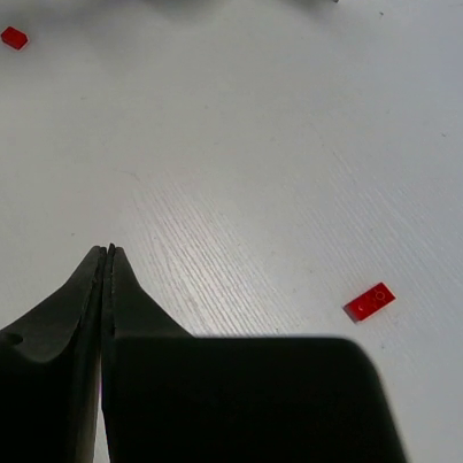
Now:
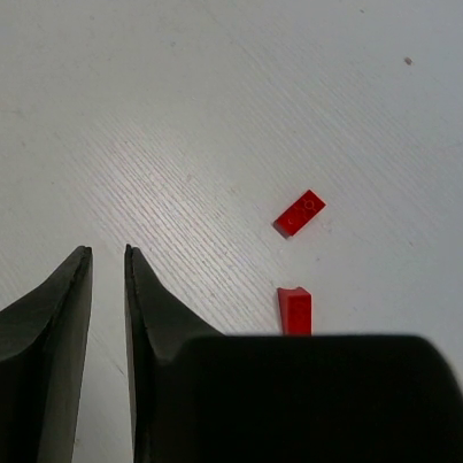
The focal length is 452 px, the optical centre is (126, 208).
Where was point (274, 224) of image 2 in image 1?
[344, 308]
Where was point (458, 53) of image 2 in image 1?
out of view
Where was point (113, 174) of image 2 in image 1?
[207, 239]
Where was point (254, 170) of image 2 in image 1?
[331, 257]
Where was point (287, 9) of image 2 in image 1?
[375, 125]
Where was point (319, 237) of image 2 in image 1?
[386, 327]
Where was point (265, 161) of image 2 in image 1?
[343, 251]
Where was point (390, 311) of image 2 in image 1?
[449, 410]
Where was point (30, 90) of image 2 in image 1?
[146, 158]
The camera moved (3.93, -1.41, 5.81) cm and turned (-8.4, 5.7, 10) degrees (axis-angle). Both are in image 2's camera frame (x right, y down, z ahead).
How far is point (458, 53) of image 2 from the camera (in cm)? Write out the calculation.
Same point in image 1: out of view, so can't triangulate
Depth ~ 35.6 cm
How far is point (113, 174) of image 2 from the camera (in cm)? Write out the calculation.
Same point in image 1: (207, 239)
Lens distortion: small
With the camera's turn undone = (207, 239) rotated by (8.4, -5.7, -10) degrees = (160, 162)
Shift in x = 160 - 113 = 47 px
Pixels from centre = 160 - 126 = 34 px
Depth = (focal length * move right - pixels from centre * move ahead) / shift = (452 * 3.93 - 34 * 5.81) / 47 = (1776.36 - 197.54) / 47 = 1578.82 / 47 = 33.6 cm
